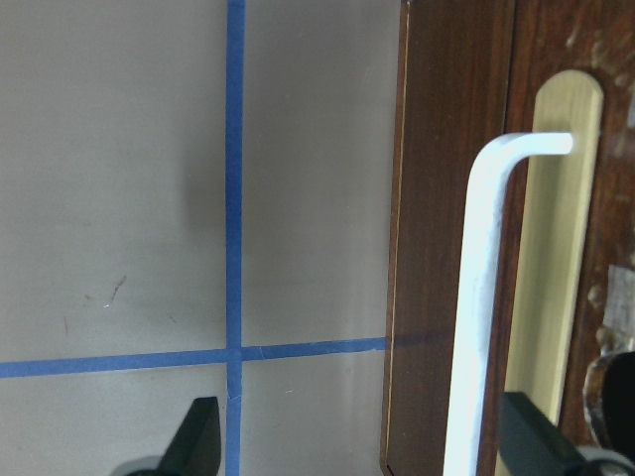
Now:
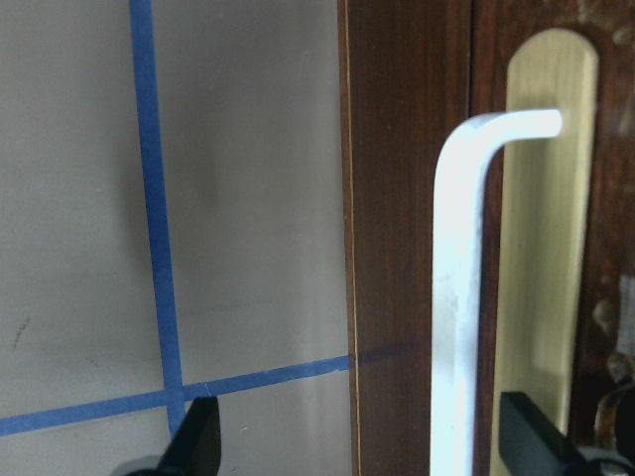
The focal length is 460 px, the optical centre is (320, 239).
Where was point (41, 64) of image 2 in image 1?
[154, 70]
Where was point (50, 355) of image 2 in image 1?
[138, 309]
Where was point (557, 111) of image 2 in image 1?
[569, 134]
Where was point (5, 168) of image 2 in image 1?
[119, 152]
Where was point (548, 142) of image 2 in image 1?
[561, 158]
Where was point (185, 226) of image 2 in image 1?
[255, 211]
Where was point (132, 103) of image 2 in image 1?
[222, 105]
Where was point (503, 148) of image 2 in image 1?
[527, 161]
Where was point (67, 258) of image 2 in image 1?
[160, 229]
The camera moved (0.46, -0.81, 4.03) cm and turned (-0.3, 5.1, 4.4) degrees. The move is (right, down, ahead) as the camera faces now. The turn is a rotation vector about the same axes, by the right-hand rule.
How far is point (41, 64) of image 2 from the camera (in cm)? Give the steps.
Same point in image 1: (154, 70)
Lens distortion: small
Without the rotation = (154, 70) rotated by (0.3, -5.1, -4.4) degrees = (92, 76)
Parallax in x = 92 - 41 = 51 px
Pixels from centre = 92 - 320 = -228 px
Depth = (focal length * move right - pixels from centre * move ahead) / parallax = (460 * 0.46 - (-228) * 4.03) / 51 = (211.6 - (-918.84)) / 51 = 1130.44 / 51 = 22.2 cm
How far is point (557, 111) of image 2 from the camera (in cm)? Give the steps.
Same point in image 1: (569, 134)
Lens distortion: small
Without the rotation = (569, 134) rotated by (0.3, -5.1, -4.4) degrees = (510, 119)
Parallax in x = 510 - 557 = -47 px
Pixels from centre = 510 - 320 = 190 px
Depth = (focal length * move right - pixels from centre * move ahead) / parallax = (460 * 0.46 - 190 * 4.03) / (-47) = (211.6 - 765.7) / (-47) = -554.1 / (-47) = 11.8 cm
